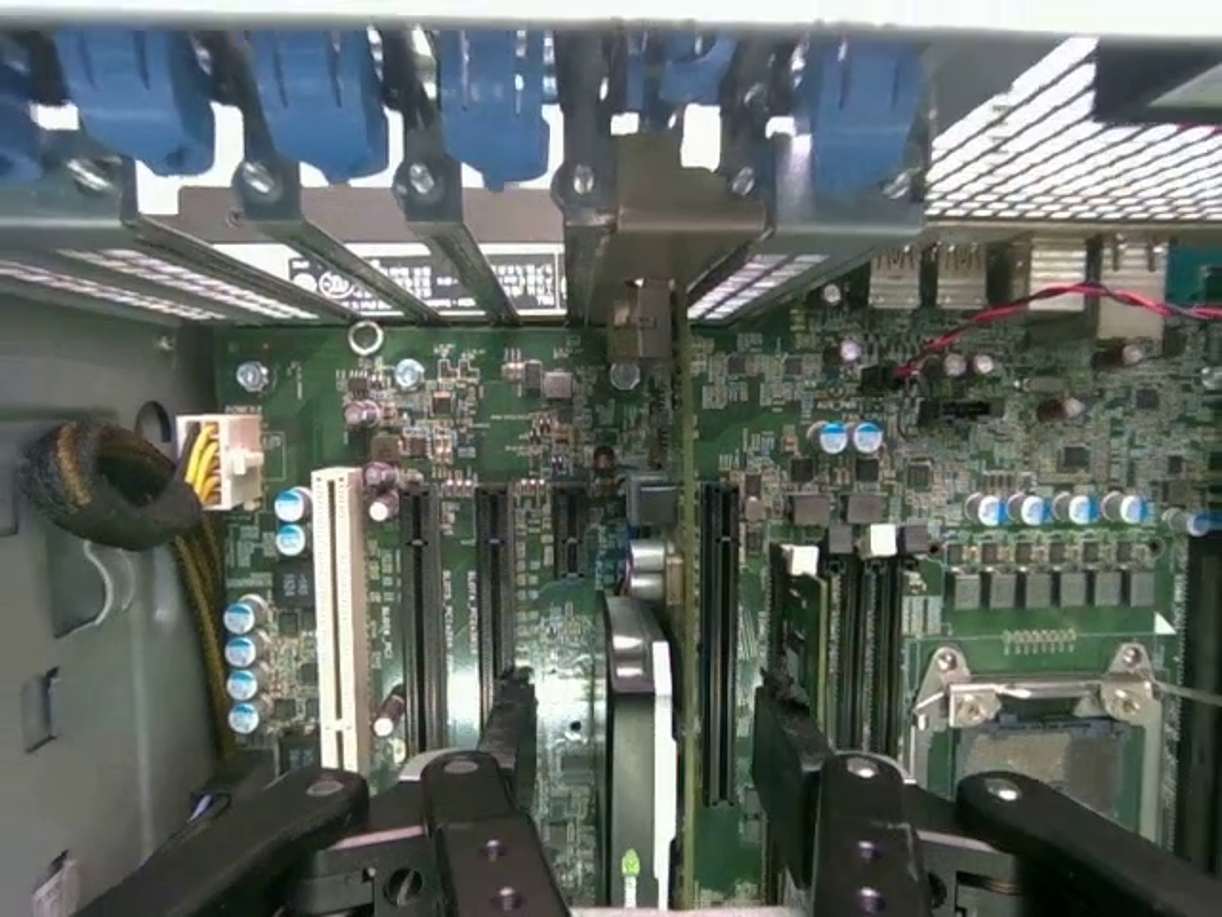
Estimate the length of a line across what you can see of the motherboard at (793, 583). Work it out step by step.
True span ≈ 27.0 cm
Opposite edges: (231, 609), (1185, 565)
Apparent span = √((1185 - 231)² + (609 - 565)²) = 955 px
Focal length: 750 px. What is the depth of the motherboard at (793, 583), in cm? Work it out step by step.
Distance from the camera = focal length × true span / apparent span = 750 × 27.0 / 955 = 21.2 cm
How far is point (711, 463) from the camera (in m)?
0.209
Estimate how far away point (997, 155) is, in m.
0.130
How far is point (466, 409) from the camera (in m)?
0.205
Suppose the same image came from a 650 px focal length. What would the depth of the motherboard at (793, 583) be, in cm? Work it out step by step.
Distance from the camera = focal length × true span / apparent span = 650 × 27.0 / 955 = 18.4 cm
